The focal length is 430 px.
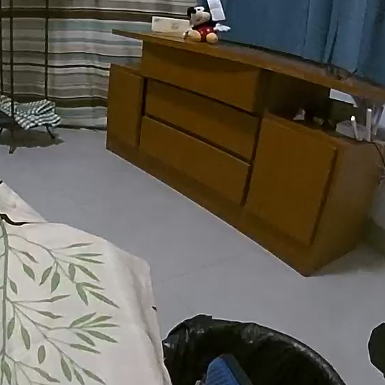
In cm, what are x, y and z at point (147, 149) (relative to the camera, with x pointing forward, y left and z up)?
(206.1, 21.3, 20.8)

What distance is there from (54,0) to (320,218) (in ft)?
6.20

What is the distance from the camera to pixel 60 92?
2.43 meters

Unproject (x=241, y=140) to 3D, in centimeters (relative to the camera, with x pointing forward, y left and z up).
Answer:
(162.1, -19.0, 19.8)

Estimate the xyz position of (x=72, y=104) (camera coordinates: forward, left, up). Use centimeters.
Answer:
(248.1, 70.0, 54.1)

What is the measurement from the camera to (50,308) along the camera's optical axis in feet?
0.97

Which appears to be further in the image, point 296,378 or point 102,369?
point 296,378

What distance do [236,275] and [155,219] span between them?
43.5cm

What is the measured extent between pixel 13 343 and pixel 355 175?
1.40m

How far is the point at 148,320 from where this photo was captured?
1.143 feet

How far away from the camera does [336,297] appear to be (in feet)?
4.71

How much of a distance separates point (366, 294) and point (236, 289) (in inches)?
21.11

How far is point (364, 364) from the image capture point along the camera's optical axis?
1147mm

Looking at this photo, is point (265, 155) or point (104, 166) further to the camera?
point (104, 166)

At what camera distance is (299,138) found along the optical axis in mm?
1418

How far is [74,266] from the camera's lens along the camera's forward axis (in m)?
0.35

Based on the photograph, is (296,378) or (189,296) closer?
(296,378)

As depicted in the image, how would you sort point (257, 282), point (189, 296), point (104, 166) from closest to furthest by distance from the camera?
1. point (189, 296)
2. point (257, 282)
3. point (104, 166)

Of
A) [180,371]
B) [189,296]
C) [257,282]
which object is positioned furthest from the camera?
[257,282]

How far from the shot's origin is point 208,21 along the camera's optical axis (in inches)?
72.67

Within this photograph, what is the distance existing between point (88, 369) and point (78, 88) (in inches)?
94.61

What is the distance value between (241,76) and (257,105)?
0.397 feet

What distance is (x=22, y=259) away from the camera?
1.136 feet
